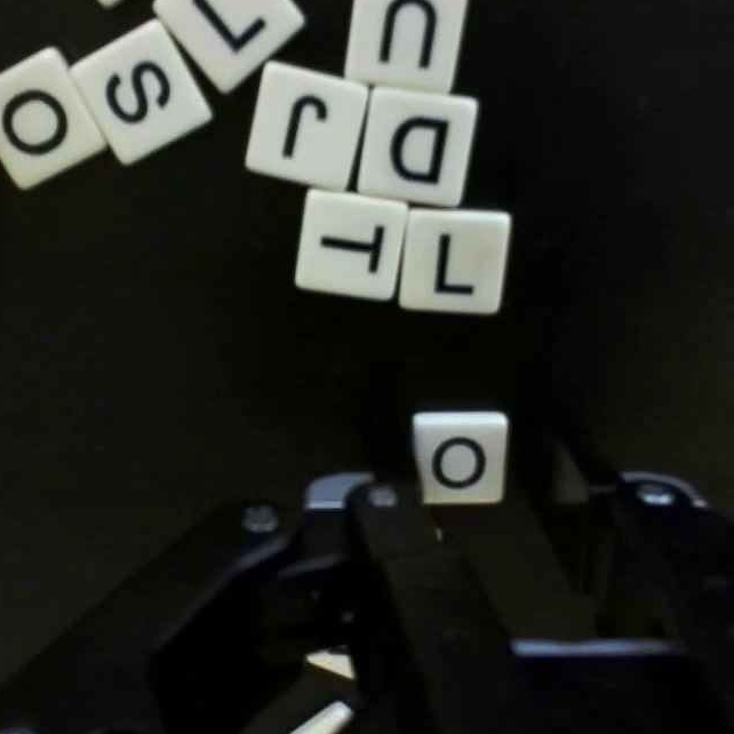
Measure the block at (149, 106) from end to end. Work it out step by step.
Actual size ≈ 1.9 cm
Opposite edges: (113, 43), (170, 143)
Size in pixels = sqrt((170 - 113)^2 + (143 - 43)^2) = 115 px
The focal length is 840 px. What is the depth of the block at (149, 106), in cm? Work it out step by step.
Depth = focal length * actual size / size in pixels = 840 * 1.9 / 115 = 13.9 cm
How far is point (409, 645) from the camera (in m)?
0.087
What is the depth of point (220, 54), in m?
0.146
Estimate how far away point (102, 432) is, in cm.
17.1
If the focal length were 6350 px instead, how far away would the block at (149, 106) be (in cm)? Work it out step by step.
Depth = focal length * actual size / size in pixels = 6350 * 1.9 / 115 = 104.9 cm
